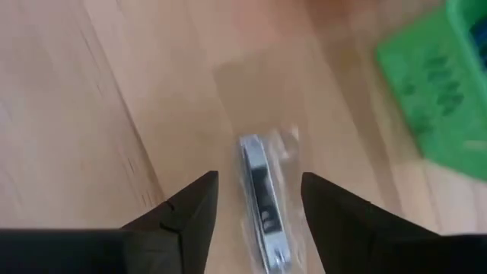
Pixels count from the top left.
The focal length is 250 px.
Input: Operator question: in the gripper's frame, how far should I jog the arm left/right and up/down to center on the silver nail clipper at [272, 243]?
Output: 0.7 cm right, 4.4 cm down
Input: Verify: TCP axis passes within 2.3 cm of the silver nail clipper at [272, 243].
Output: no
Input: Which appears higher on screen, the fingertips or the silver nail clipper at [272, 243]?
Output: the fingertips
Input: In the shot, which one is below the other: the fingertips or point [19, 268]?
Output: point [19, 268]
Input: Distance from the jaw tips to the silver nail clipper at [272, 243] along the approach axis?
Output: 1.0 cm
